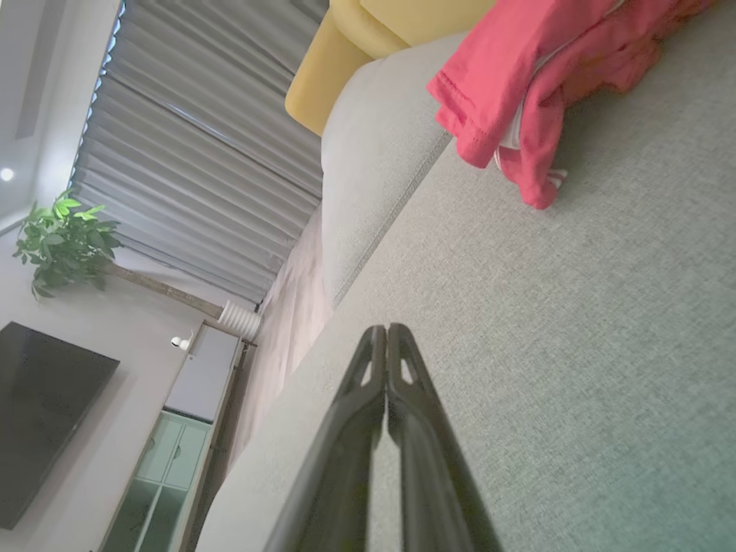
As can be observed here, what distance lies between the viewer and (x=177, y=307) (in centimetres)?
358.5

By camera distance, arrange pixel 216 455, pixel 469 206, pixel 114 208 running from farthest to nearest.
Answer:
pixel 114 208 → pixel 216 455 → pixel 469 206

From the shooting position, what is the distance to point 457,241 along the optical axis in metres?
0.272

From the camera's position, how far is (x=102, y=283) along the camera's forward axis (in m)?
3.308

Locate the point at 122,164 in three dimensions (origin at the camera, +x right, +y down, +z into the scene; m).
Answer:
(-2.251, -1.019, 3.593)

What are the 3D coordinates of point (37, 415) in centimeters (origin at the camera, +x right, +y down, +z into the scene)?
(-190.6, 80.5, 212.8)

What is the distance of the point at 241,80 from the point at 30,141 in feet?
6.175

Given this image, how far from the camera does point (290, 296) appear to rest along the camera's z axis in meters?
2.955

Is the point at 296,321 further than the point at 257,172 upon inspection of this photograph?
No

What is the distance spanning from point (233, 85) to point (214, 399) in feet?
8.507

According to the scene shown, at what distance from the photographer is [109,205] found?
374.2cm

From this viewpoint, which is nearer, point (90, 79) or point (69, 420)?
point (69, 420)

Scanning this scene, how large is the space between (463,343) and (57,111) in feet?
14.276

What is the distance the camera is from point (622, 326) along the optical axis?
14.4 cm

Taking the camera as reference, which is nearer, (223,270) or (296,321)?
(296,321)

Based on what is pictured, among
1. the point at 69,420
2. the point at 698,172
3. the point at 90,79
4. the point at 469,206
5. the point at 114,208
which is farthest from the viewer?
the point at 114,208

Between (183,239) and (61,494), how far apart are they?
2.560 meters

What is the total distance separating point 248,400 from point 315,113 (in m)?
2.039

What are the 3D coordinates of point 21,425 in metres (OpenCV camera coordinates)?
(-1.927, 0.829, 2.034)

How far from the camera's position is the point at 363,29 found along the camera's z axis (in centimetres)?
162.6

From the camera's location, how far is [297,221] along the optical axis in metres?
3.976

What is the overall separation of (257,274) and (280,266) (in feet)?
0.889

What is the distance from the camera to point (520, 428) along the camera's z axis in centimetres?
16.1
